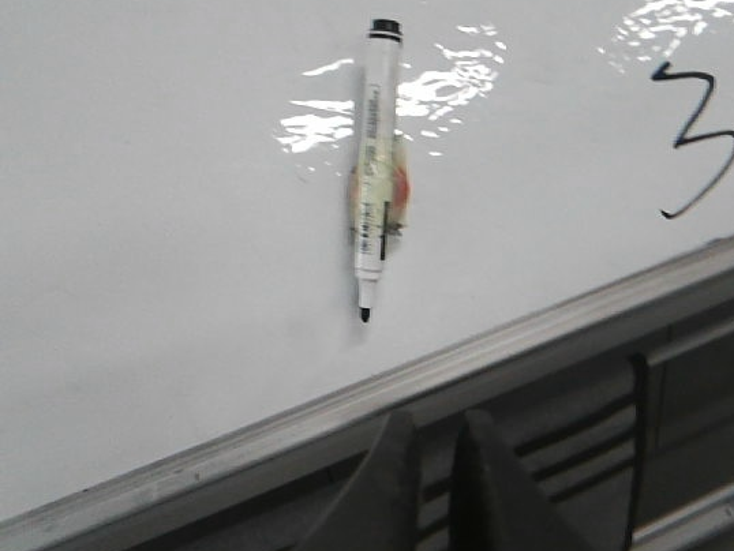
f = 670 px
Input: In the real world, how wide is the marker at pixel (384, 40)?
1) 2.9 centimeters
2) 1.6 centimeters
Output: 2
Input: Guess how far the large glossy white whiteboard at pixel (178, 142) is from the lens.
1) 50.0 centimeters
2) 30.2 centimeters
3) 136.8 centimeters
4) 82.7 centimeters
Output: 2
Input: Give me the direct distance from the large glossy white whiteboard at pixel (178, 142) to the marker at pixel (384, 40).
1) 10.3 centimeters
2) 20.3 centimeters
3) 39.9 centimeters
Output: 1
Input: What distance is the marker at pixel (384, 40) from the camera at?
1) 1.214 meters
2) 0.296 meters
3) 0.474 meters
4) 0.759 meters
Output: 2
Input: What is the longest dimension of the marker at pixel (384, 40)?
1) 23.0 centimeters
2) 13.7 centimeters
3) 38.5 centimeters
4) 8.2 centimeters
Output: 2
